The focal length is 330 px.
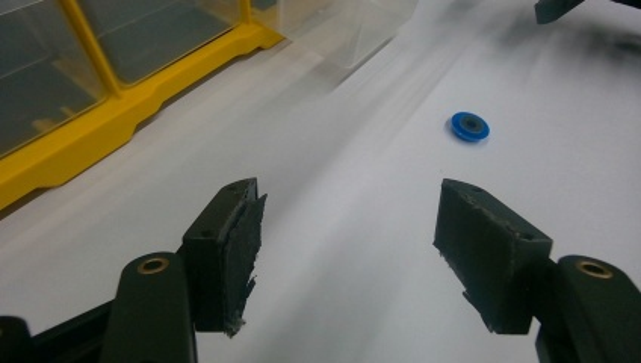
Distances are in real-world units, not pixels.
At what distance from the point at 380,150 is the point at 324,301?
0.379 feet

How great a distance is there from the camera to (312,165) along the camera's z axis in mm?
224

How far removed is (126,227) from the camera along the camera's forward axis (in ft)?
0.613

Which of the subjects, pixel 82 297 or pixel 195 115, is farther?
pixel 195 115

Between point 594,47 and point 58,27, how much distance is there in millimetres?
477

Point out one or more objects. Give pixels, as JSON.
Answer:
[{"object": "ring", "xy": [470, 124]}]

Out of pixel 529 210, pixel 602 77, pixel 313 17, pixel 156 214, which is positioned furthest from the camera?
pixel 602 77

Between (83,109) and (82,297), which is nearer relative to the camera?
(82,297)

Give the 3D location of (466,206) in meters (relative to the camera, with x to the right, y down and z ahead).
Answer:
(0.039, 0.007, 0.086)

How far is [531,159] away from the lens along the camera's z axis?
9.60 inches

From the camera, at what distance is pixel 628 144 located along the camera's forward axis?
0.861ft

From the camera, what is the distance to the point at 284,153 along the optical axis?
229mm

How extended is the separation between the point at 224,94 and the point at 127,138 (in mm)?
78

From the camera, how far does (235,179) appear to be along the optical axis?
0.213 m

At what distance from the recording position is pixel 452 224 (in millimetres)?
92

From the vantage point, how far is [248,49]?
0.912 ft

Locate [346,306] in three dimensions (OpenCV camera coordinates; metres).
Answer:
(0.015, 0.066, 0.170)

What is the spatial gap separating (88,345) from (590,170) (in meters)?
0.308
